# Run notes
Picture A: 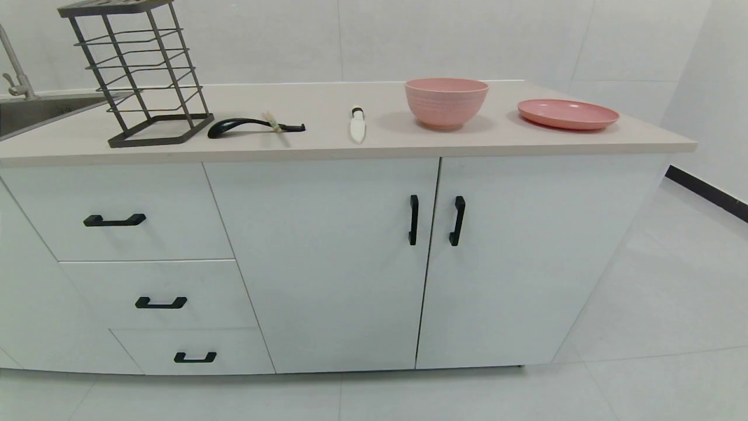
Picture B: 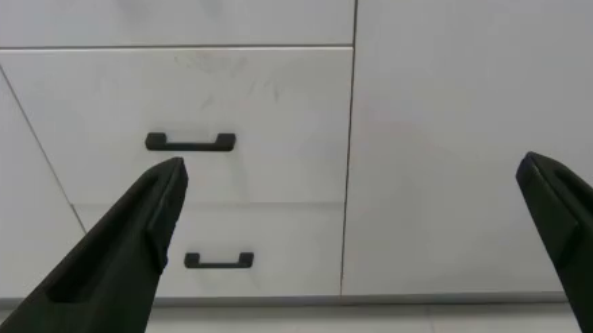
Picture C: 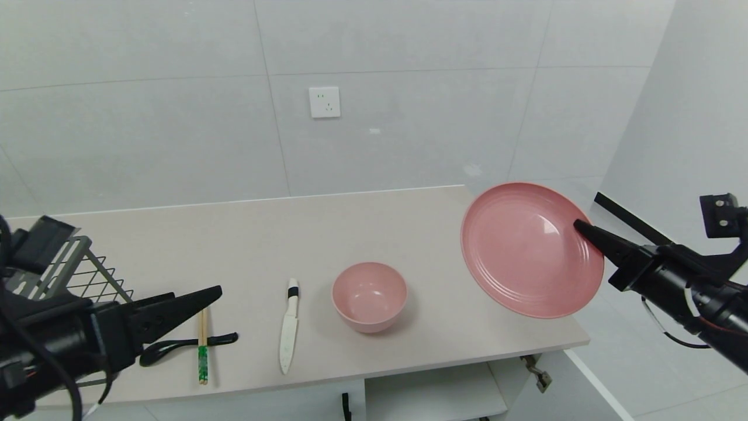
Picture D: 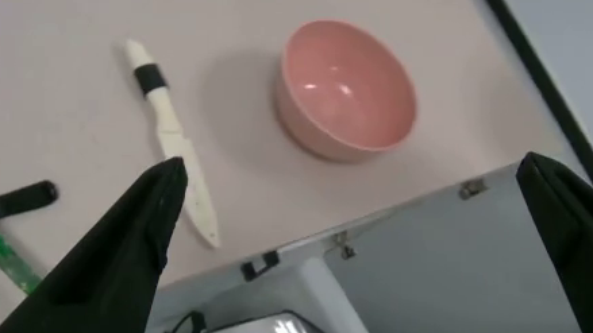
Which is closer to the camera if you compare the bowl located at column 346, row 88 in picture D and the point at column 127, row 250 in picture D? the point at column 127, row 250 in picture D
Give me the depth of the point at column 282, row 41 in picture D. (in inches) 20.5 inches
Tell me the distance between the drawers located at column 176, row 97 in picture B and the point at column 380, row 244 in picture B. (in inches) 13.9 inches
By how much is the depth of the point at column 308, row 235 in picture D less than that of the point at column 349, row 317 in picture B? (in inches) 14.8 inches
